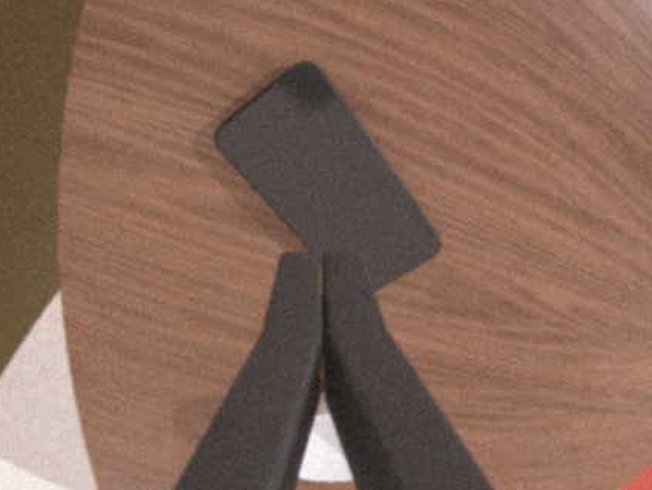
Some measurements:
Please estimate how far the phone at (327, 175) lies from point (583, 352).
~12.9in

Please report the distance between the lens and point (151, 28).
~6.4in

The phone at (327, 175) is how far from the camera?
~8.1in

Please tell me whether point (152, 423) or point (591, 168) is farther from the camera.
point (152, 423)

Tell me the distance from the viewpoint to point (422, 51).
~7.0in

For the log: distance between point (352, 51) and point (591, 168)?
~7.1in

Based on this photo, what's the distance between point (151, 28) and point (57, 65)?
~24.9in

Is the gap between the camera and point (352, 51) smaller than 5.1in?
no

